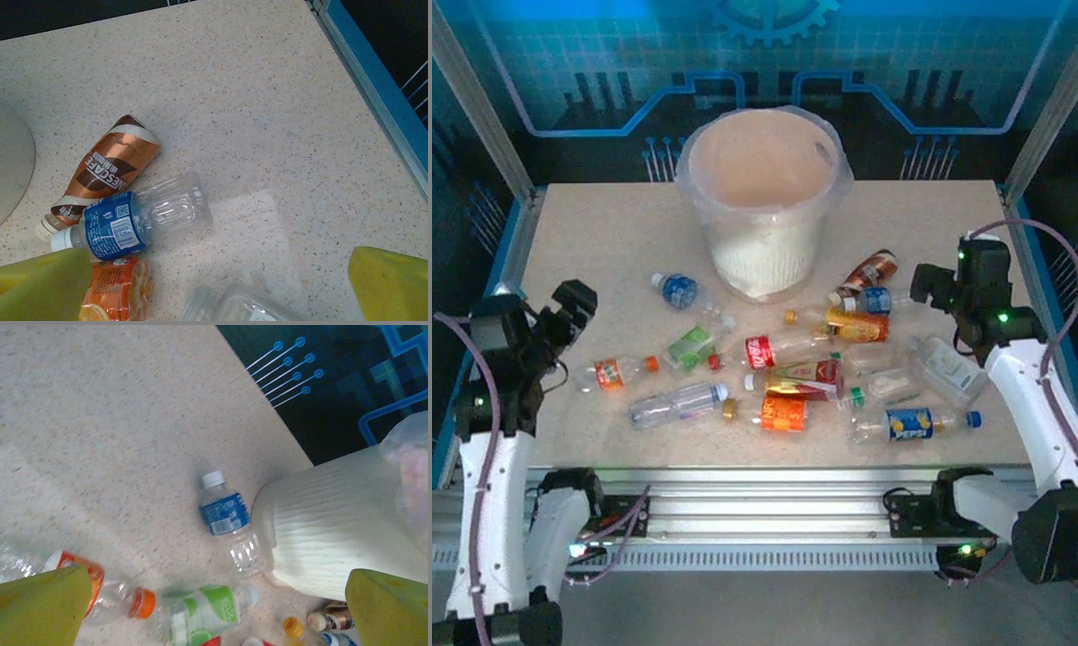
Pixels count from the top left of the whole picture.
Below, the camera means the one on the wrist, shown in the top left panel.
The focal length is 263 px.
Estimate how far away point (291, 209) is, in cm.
30.5
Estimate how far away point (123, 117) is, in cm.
29.7
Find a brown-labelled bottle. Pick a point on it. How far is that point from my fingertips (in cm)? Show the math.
Where the fingertips would meet: pixel (219, 260), depth ≈ 9.3 cm
Brown-labelled bottle: pixel (107, 167), depth ≈ 27.8 cm
Ahead = object depth - fingertip depth = 27.8 - 9.3 = 18.5 cm
Right of the fingertips ≈ -11.6 cm
Down from the fingertips ≈ -3.0 cm
Distance = √(ahead² + right² + down²) = √(18.5² + (-11.6)² + (-3.0)²) = 22.0 cm
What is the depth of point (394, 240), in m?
0.286
